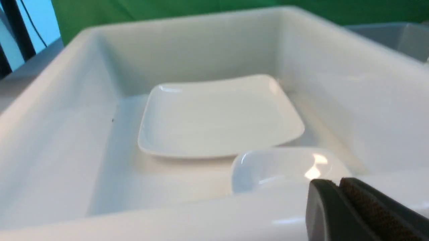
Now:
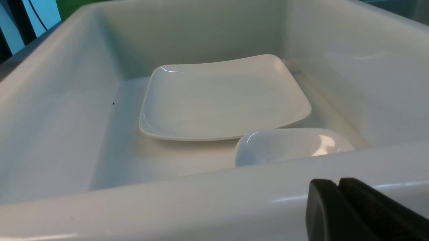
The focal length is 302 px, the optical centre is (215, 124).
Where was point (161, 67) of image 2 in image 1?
[160, 86]
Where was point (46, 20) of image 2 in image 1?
[45, 35]
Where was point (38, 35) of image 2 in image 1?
[37, 52]
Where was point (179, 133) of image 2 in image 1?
[177, 150]
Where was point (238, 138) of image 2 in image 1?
[234, 156]
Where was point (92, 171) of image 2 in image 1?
[92, 188]
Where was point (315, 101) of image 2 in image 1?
[308, 120]
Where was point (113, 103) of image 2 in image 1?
[112, 121]
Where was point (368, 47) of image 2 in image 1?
[356, 71]
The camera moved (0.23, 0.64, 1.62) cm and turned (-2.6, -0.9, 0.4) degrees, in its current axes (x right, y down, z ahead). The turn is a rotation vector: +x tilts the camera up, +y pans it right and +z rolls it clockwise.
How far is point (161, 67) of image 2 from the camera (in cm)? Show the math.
In image 1: (160, 86)
Lens distortion: small
Without the rotation = (160, 86) rotated by (2.6, 0.9, -0.4) degrees = (164, 72)
Disparity in y = 72 - 67 = 5 px, too small to triangulate
Depth: about 58.5 cm
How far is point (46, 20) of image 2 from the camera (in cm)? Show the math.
In image 1: (45, 35)
Lens distortion: small
Without the rotation = (45, 35) rotated by (2.6, 0.9, -0.4) degrees = (48, 22)
Disparity in x = 48 - 46 = 2 px, too small to triangulate
Depth: about 108.2 cm
